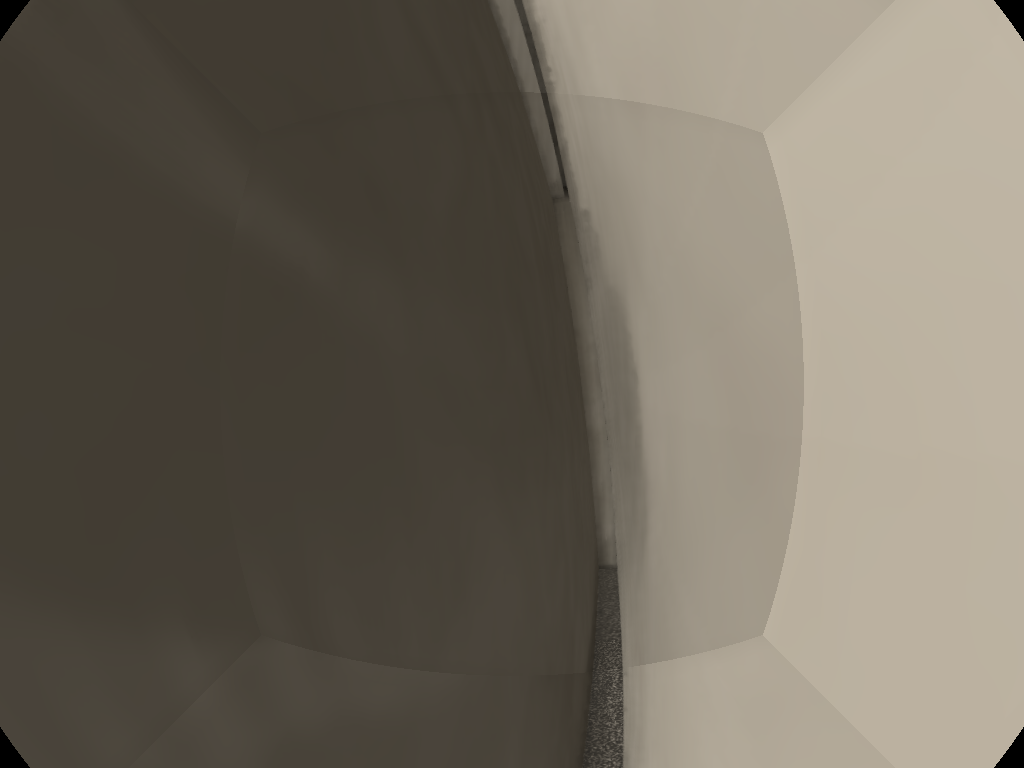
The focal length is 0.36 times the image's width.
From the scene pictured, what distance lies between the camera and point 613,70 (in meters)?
0.170

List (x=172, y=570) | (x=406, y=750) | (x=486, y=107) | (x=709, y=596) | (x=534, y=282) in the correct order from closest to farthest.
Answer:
(x=172, y=570), (x=709, y=596), (x=406, y=750), (x=486, y=107), (x=534, y=282)

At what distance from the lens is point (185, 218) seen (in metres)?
0.105

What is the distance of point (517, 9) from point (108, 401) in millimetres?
2837

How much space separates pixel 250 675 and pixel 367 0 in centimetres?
56.8

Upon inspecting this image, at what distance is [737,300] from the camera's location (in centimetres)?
10.0

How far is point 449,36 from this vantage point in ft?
1.726

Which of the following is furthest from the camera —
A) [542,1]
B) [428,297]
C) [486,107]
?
[486,107]

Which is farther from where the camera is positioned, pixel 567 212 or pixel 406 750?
pixel 567 212

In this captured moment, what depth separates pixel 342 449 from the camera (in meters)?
0.207

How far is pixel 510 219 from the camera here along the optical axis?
2.968ft

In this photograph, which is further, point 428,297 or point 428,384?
point 428,297

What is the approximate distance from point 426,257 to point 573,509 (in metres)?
1.362

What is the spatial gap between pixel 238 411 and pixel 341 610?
12.7cm

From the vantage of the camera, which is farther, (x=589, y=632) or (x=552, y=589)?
(x=589, y=632)

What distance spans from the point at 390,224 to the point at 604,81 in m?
0.214

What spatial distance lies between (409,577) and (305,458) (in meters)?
0.136

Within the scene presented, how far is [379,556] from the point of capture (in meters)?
0.221

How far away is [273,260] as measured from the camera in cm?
16.2

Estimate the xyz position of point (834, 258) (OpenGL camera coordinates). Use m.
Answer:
(0.059, 0.023, -0.047)

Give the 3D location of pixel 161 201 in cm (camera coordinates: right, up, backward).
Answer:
(-14.5, 7.5, -9.1)

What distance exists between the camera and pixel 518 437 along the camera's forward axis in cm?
67.1

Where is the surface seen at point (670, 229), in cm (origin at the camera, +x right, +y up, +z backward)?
(7.8, 7.6, -16.1)
